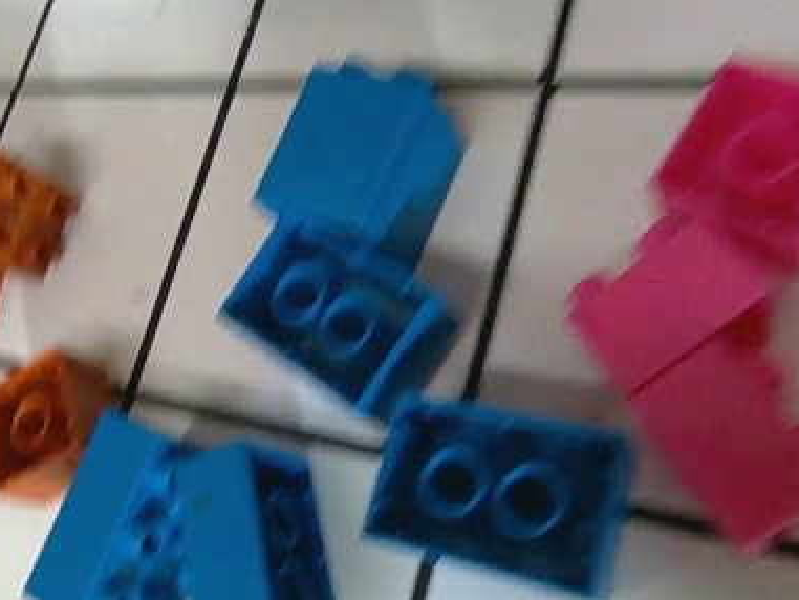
To bring the blue lego at pixel (521, 496) to the orange-brown brick at pixel (40, 414), is the motion to the right or to the left in the image? Answer: Left
which direction does the pink lego at pixel (762, 160) have to move sideways to be centered in the pic? Answer: Left
Is the 4 cm opening of the gripper wide enough for the blue lego at pixel (521, 496)? Reply YES or NO. Answer: YES
